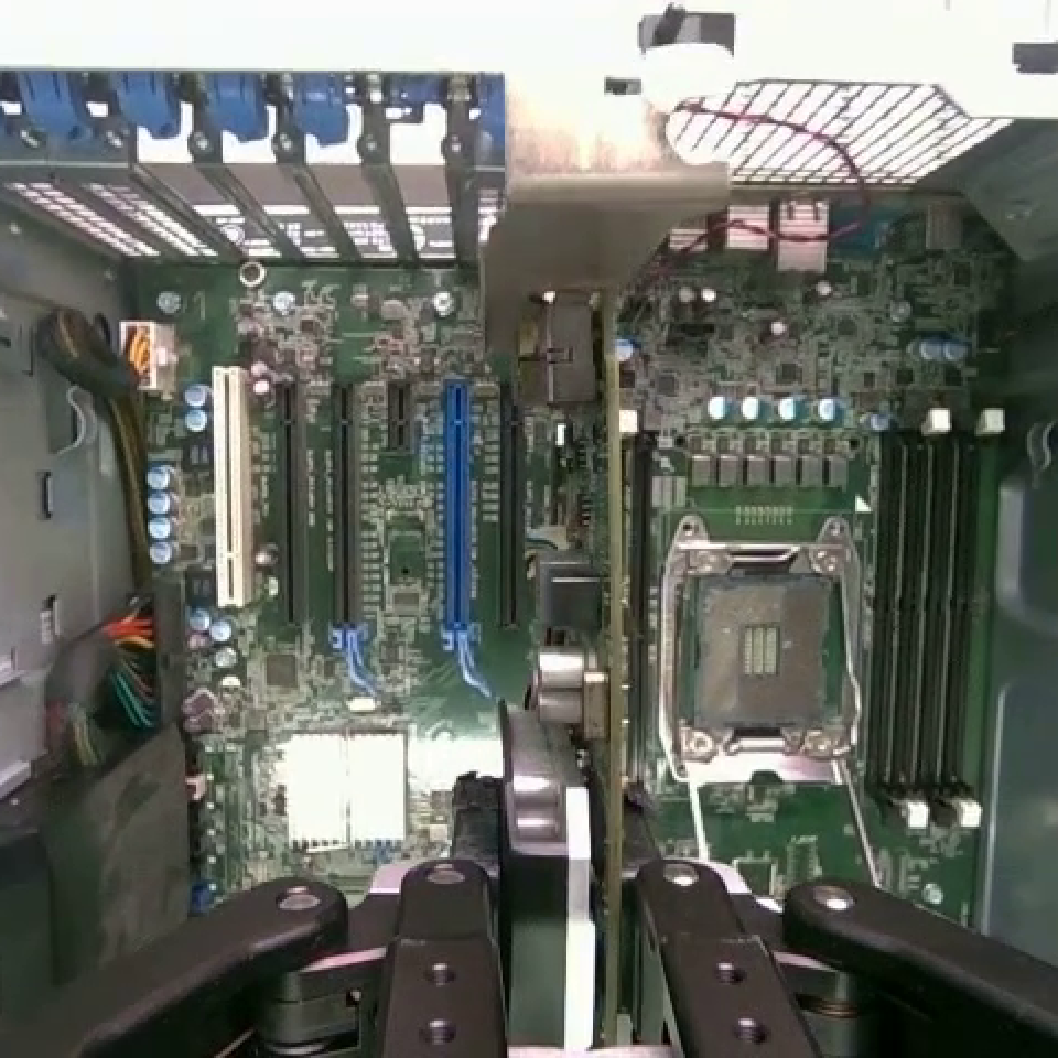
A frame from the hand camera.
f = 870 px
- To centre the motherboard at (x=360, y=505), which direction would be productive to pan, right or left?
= left
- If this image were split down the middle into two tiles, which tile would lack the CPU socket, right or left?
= left
